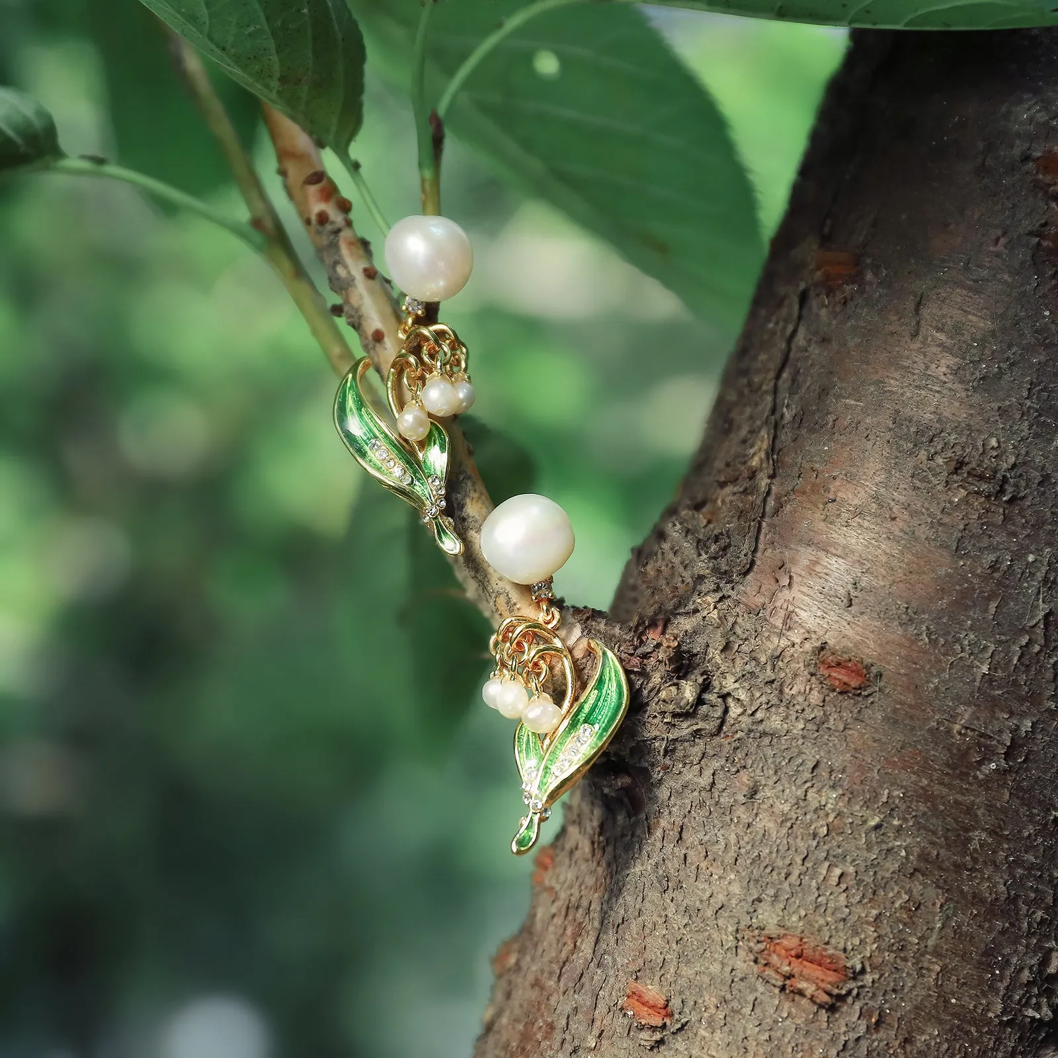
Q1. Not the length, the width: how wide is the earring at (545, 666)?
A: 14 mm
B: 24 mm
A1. A

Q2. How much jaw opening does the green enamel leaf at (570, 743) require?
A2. 9 mm

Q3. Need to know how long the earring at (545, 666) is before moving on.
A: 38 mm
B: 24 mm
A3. A

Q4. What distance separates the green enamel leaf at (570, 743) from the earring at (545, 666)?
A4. 13 mm

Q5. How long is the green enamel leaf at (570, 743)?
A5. 23 mm

